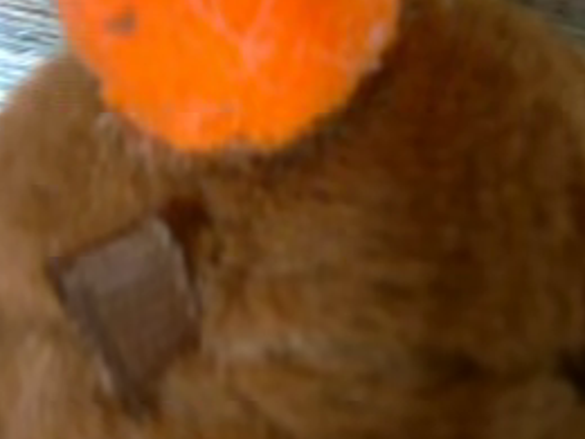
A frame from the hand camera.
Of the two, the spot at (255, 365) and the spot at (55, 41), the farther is the spot at (55, 41).
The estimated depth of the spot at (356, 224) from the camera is 6 centimetres.
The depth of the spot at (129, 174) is 7 centimetres.
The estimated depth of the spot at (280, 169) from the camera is 7 centimetres.
